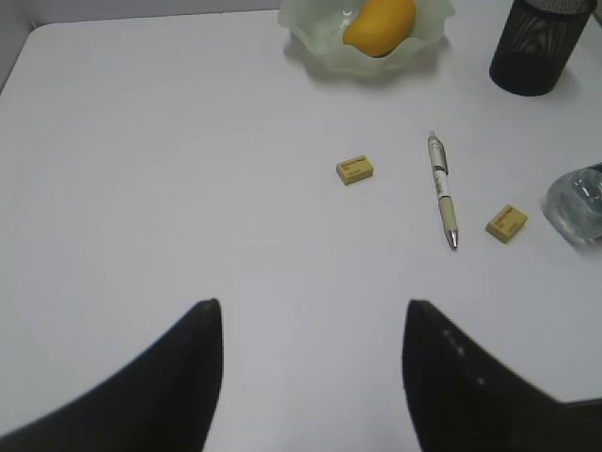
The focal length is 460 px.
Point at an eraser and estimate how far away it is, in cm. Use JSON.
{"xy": [506, 223], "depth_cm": 41.4}
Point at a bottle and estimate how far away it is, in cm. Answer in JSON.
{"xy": [574, 200], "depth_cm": 39.9}
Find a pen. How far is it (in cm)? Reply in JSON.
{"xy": [435, 146], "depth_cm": 47.9}
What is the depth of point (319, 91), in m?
0.551
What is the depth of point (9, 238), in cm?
41.9
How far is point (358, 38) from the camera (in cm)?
55.3
